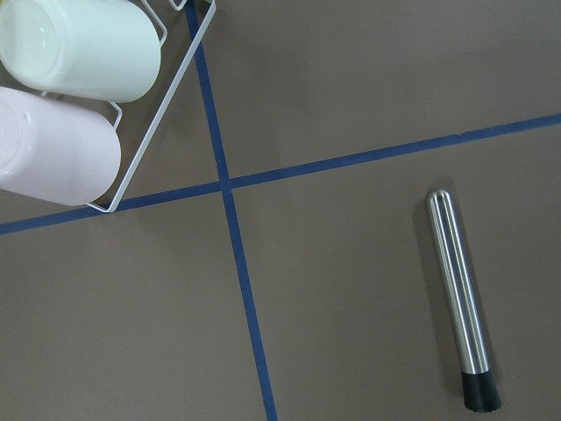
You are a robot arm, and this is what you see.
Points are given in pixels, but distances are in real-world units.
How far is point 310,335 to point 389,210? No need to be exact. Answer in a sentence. Between point 310,335 and point 389,210, the distance is 0.14 meters.
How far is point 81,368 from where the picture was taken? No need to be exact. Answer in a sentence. Point 81,368 lies at roughly 0.39 meters from the camera.
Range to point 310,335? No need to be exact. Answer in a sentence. From where the picture was taken, point 310,335 is about 0.39 meters away.
